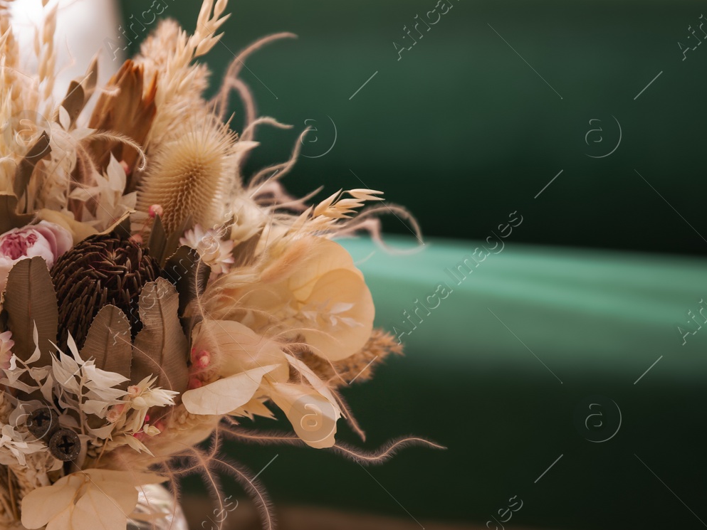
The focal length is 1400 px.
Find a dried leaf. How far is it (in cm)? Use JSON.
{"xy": [160, 337], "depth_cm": 77.4}
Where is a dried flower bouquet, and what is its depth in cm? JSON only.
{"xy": [52, 286], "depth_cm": 77.3}
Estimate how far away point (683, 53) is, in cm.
199.6
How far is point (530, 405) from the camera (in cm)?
152.9
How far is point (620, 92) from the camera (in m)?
2.013
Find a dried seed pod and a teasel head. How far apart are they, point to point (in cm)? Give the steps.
Dried seed pod: pixel (100, 280), depth ≈ 77.9 cm
Teasel head: pixel (190, 176), depth ≈ 81.0 cm
Gap in the image plane ≈ 7.9 cm
Depth gap = 81.0 − 77.9 = 3.1 cm
Straight-line distance = √(gap in the image plane² + depth gap²) = √(7.9² + 3.1²) = 8.5 cm
